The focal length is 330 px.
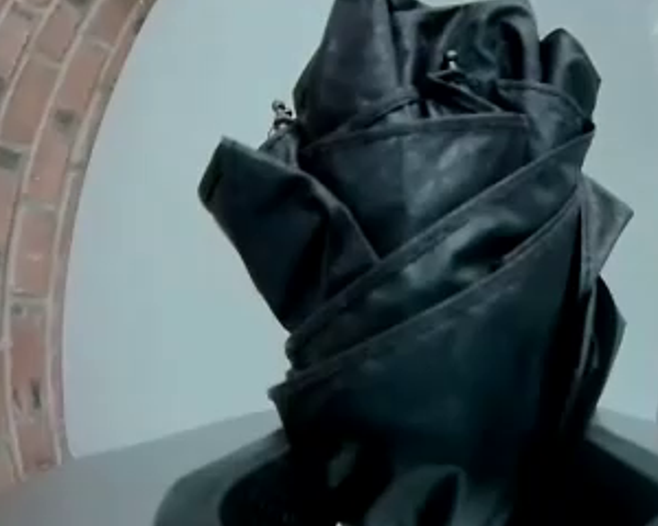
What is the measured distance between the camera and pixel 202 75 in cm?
28.4

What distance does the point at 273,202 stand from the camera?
0.081 m

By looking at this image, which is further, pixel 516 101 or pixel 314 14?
pixel 314 14

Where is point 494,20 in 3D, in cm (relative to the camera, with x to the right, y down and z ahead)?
(3.8, -6.4, 6.5)

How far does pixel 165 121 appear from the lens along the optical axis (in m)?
0.309

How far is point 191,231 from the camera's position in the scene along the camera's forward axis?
0.809 ft

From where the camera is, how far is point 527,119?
0.206 ft

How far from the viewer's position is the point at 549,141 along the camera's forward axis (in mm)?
62

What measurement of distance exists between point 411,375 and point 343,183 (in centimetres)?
4.7

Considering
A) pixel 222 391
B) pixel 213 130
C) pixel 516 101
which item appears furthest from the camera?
pixel 213 130

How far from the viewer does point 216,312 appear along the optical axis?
218 millimetres

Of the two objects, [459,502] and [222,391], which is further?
[222,391]

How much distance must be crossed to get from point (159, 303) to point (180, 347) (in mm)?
46

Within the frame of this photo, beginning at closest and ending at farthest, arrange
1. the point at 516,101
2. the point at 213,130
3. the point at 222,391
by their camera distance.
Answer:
the point at 516,101 < the point at 222,391 < the point at 213,130

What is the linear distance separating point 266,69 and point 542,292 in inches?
9.44

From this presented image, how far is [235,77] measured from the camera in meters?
0.249

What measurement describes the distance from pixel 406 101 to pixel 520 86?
29 millimetres

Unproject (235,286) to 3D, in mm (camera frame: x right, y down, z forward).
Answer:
(-57, 14, 209)

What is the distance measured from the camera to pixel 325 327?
0.078 metres

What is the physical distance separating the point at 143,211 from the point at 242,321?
173mm

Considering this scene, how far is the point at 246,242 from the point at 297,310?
21mm

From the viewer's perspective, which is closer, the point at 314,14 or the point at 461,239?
the point at 461,239

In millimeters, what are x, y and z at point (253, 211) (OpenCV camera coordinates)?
(-19, -12, 83)
